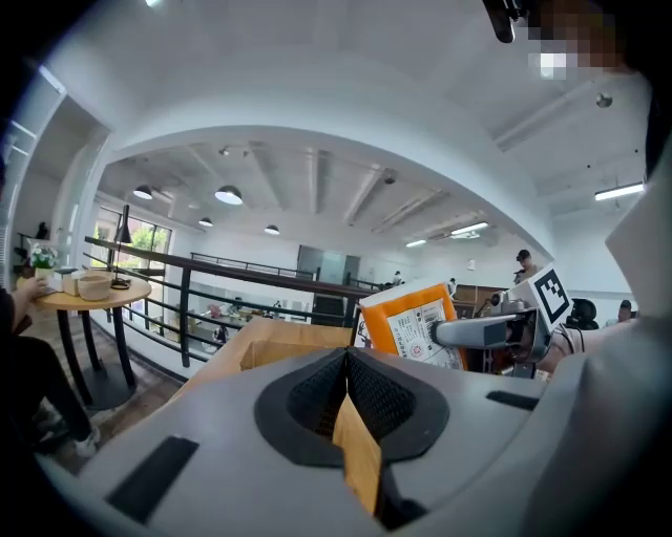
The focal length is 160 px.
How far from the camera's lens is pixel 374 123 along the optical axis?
45.46 inches

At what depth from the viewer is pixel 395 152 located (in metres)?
1.168

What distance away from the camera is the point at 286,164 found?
3660 millimetres

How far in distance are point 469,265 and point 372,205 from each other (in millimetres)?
4390

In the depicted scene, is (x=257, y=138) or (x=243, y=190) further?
(x=243, y=190)

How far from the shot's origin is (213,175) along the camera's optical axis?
12.016ft

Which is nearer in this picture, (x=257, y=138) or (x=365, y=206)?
(x=257, y=138)

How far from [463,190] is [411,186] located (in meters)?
2.716

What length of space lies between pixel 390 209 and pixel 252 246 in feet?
18.180

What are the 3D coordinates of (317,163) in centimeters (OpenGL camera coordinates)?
(-61.3, 261.6, -348.4)

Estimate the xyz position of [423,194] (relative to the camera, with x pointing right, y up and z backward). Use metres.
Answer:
(2.235, 2.048, -3.877)

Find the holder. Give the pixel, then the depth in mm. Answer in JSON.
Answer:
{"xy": [284, 344], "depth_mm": 406}

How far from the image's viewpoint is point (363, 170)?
361.8 centimetres

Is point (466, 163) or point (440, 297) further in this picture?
point (466, 163)

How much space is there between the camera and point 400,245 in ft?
23.105

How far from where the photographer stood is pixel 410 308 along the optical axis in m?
0.146

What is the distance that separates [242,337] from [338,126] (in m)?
1.627

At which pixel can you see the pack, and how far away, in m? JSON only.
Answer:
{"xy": [415, 321], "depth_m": 0.144}

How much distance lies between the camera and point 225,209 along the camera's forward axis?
5.620 metres
